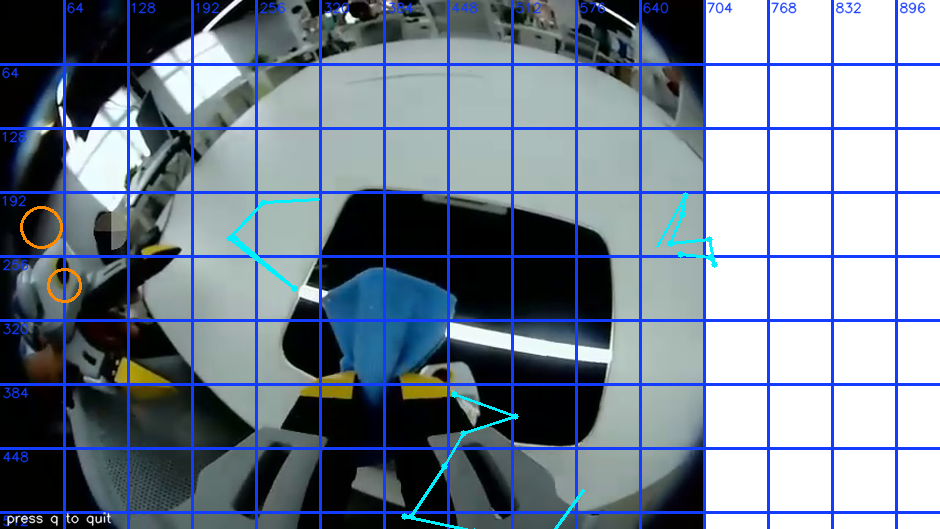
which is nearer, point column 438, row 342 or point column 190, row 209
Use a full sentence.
Of point column 438, row 342 and point column 190, row 209, the shallower in depth is point column 438, row 342.

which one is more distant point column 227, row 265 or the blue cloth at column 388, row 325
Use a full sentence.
Of point column 227, row 265 and the blue cloth at column 388, row 325, the more distant from the viewpoint is point column 227, row 265.

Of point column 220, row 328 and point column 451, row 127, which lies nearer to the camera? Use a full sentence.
From the camera's viewpoint, the closer of point column 220, row 328 and point column 451, row 127 is point column 220, row 328.

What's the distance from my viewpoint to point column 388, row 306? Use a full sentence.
The depth of point column 388, row 306 is 11.0 cm.

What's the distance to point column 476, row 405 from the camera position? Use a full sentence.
Relative to the camera, point column 476, row 405 sits at a depth of 10.5 cm.

